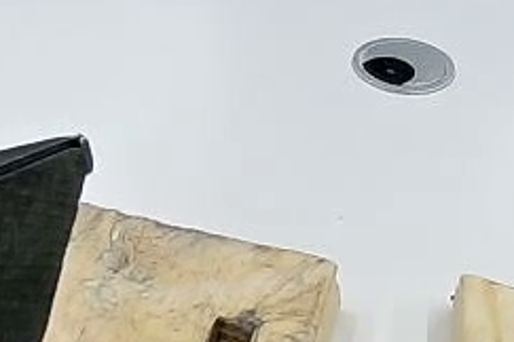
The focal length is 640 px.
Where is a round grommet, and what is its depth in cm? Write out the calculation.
Location: (392, 64)
Opposite edges: (354, 66), (453, 66)
Span in the image = 453 − 354 = 99 px
Real span ≈ 5.7 cm
Distance from the camera = focal length × real span ÷ span in the image = 640 × 5.7 ÷ 99 = 36.8 cm
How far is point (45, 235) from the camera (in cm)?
8.6
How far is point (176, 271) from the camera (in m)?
0.21
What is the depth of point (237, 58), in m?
0.36
